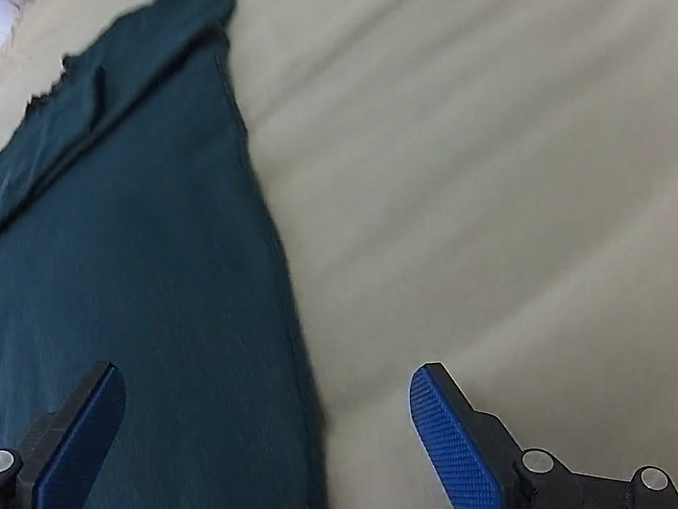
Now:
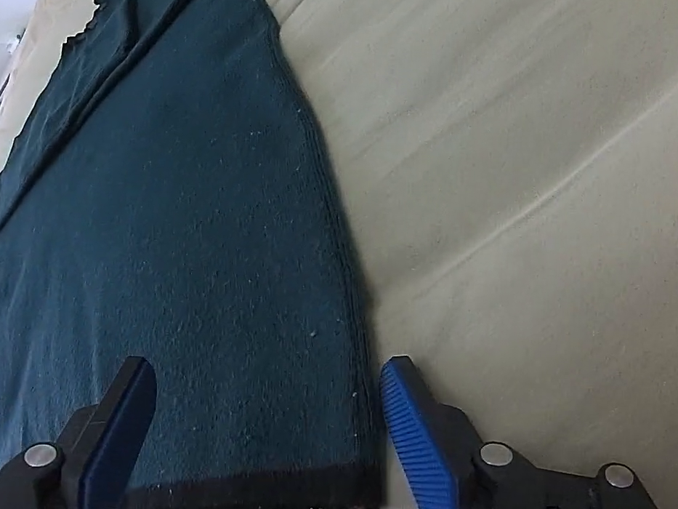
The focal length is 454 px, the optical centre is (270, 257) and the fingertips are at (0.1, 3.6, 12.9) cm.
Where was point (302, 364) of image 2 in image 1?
[261, 479]
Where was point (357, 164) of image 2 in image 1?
[319, 292]
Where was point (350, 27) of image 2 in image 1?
[320, 149]
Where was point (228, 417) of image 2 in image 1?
out of view
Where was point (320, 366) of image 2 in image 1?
[278, 483]
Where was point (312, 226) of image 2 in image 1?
[273, 350]
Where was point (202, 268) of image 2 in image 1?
[162, 373]
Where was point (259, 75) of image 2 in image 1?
[226, 184]
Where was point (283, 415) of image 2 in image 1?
out of view
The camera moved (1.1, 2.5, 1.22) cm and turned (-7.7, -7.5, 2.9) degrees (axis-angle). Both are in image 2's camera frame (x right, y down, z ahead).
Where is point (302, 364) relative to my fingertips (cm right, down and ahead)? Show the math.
Same point in image 1: (261, 479)
Lens distortion: too large to triangulate
Depth by eye ≈ 16.0 cm
Right of the camera = (x - centre x) × depth / focal length = (302 - 270) × 16.0 / 454 = 1.1 cm
Down from the camera = (y - centre y) × depth / focal length = (364 - 257) × 16.0 / 454 = 3.8 cm
Offset = (right, down, depth) - fingertips = (1.1, 3.8, 16.0) - (0.1, 3.6, 12.9) = (1.0, 0.2, 3.1) cm
Between the fingers? no
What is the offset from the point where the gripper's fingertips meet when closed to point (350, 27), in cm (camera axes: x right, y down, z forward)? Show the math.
Same point in image 1: (320, 149)
Lens distortion: too large to triangulate
Depth by eye ≈ 19.6 cm
Right of the camera ≈ 3.9 cm
Down from the camera ≈ -11.1 cm
Offset = (right, down, depth) - fingertips = (3.9, -11.1, 19.6) - (0.1, 3.6, 12.9) = (3.8, -14.7, 6.7) cm
Between the fingers? no
